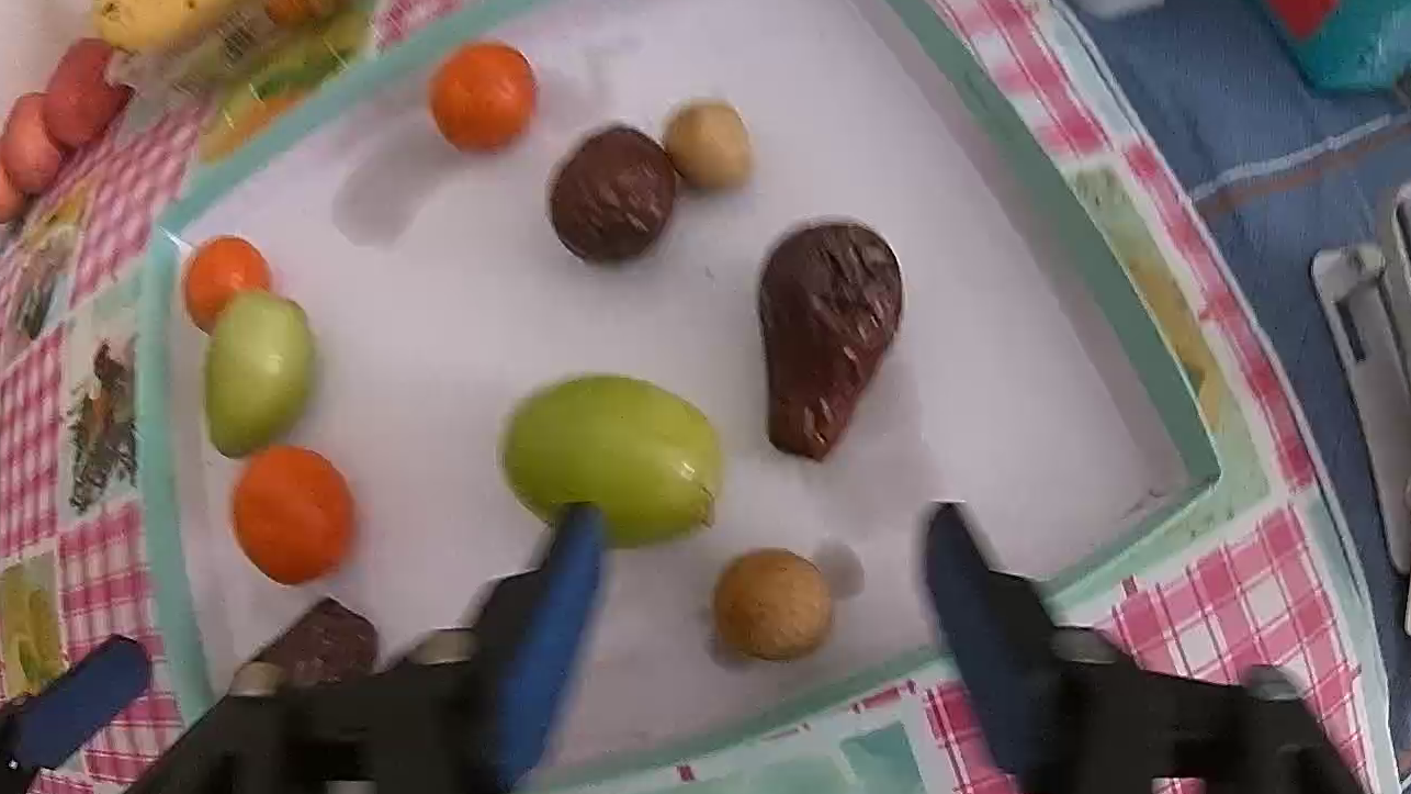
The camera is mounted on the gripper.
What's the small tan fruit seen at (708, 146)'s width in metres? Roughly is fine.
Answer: 0.02 m
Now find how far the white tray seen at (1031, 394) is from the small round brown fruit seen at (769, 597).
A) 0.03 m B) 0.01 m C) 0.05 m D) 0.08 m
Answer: D
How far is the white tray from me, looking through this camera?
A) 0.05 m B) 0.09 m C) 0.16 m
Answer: C
